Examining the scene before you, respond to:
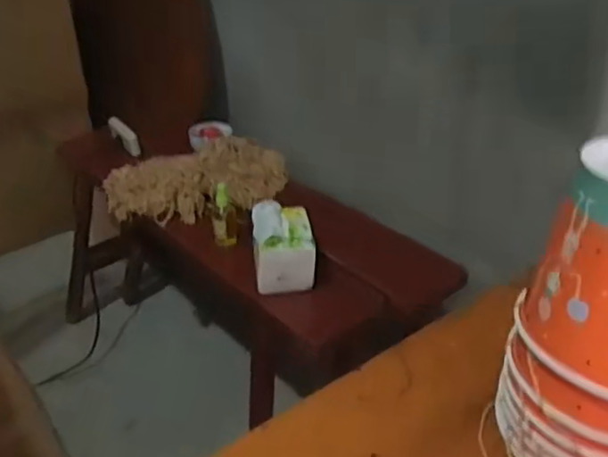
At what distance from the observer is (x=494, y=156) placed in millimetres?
1149

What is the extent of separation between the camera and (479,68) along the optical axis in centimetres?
113.0

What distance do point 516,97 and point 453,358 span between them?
2.342ft

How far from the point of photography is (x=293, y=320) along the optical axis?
3.282ft

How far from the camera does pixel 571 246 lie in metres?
0.41

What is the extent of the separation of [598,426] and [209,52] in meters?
1.56

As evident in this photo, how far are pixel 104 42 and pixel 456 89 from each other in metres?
1.04

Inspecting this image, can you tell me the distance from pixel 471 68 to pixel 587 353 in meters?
0.83

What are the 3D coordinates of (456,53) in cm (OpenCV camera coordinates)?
(28.3, -32.4, 112.4)

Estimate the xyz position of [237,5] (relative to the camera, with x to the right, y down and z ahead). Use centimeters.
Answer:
(-17.2, -57.7, 157.7)

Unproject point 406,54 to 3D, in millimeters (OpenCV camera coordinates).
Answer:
(191, -321, 1128)

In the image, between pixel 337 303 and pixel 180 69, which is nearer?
pixel 337 303

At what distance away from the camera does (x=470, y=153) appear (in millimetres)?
1143

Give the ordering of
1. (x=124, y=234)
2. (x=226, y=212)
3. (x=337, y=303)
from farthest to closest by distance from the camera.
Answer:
(x=124, y=234), (x=226, y=212), (x=337, y=303)

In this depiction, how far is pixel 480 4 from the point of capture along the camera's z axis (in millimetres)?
1121

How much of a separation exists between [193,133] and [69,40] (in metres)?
1.09

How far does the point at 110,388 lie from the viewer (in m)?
1.50

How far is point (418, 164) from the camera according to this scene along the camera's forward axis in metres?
1.14

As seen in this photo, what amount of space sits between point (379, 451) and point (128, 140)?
1.05m

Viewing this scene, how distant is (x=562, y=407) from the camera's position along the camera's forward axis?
43.3 centimetres

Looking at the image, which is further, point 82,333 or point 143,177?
point 82,333

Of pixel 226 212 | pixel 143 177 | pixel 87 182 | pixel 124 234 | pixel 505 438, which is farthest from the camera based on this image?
pixel 124 234

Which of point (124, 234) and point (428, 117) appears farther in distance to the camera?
point (124, 234)
